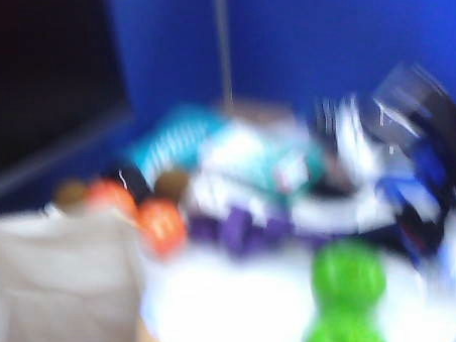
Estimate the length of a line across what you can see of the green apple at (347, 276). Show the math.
True span: about 7.5 cm
Edge pixels: (313, 276), (385, 276)
Span in the image = 385 - 313 = 72 px
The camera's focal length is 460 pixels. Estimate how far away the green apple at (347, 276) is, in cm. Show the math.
Depth = focal length * true span / span in the image = 460 * 7.5 / 72 = 47.9 cm
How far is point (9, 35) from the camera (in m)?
0.47
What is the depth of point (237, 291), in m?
0.59
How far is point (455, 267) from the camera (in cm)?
54.0
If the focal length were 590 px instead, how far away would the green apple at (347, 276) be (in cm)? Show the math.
Depth = focal length * true span / span in the image = 590 * 7.5 / 72 = 61.5 cm
